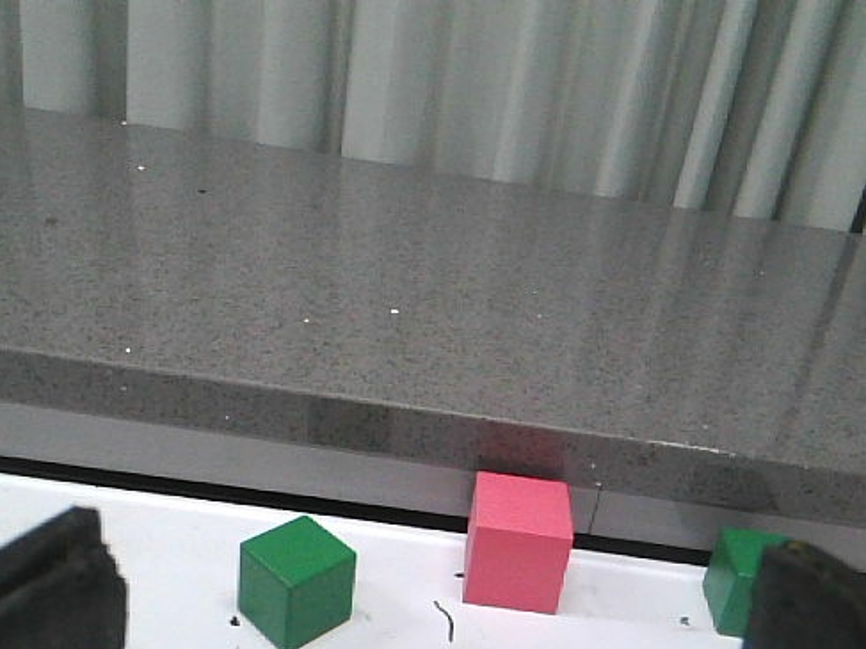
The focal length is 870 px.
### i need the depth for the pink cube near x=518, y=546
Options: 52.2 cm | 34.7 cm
52.2 cm

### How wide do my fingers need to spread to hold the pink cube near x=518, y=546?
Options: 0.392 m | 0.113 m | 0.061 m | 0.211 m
0.061 m

